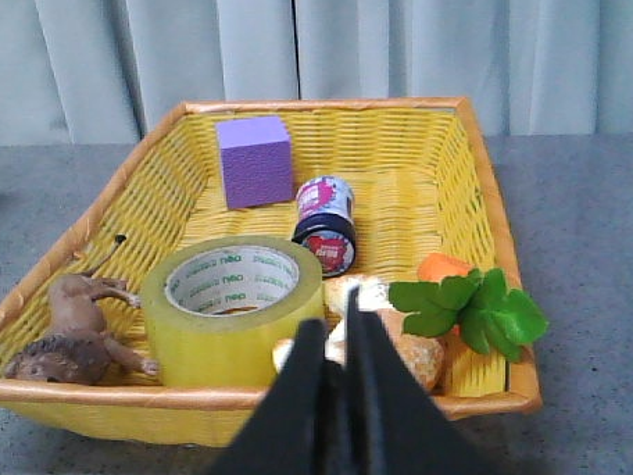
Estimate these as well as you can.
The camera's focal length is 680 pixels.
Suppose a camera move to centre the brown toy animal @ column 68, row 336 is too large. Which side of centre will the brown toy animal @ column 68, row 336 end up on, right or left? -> right
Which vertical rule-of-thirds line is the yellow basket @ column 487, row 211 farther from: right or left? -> left
